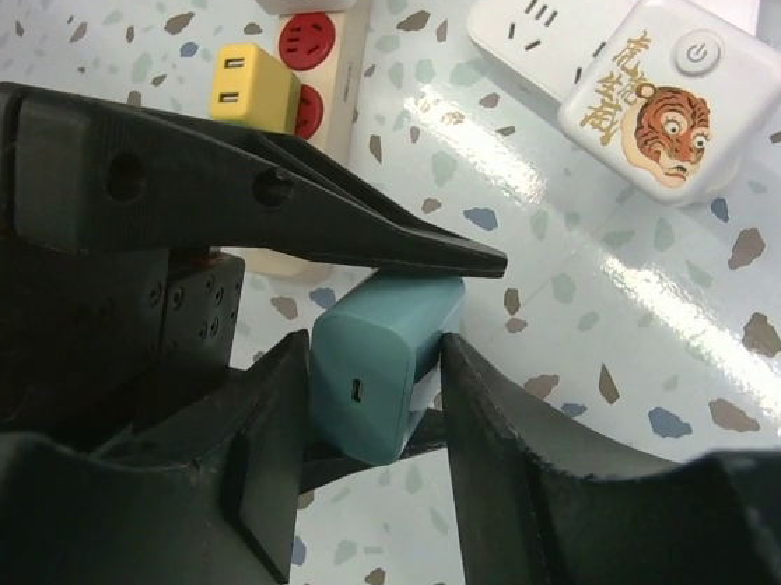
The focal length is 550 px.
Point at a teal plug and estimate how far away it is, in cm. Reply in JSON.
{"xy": [384, 363], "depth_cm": 12.8}
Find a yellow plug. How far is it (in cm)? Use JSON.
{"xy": [254, 90], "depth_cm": 27.3}
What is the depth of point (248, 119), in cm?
27.3
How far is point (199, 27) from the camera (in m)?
0.39
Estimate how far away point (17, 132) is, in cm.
7.9
